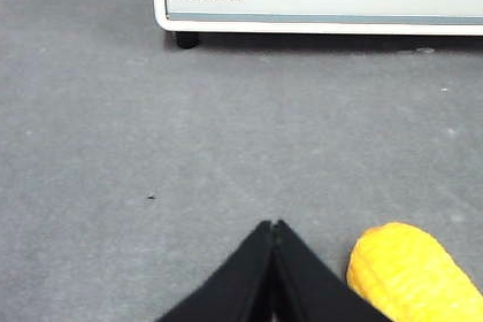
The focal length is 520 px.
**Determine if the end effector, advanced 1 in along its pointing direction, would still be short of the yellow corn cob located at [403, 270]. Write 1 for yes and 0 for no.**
1

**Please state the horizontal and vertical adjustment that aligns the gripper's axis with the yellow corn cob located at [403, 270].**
51 mm to the right and 54 mm down

